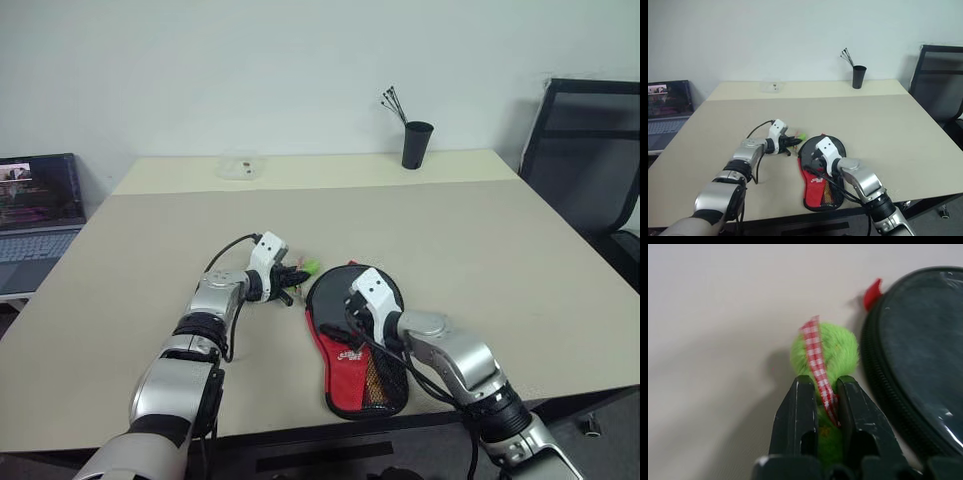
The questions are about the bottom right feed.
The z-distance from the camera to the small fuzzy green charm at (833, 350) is 9.8 cm.
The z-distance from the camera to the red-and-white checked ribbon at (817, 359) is 9.2 cm.
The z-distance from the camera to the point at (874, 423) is 6.4 cm.
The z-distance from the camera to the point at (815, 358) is 9.2 cm.
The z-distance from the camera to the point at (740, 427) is 9.6 cm.
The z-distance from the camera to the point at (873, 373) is 11.3 cm.
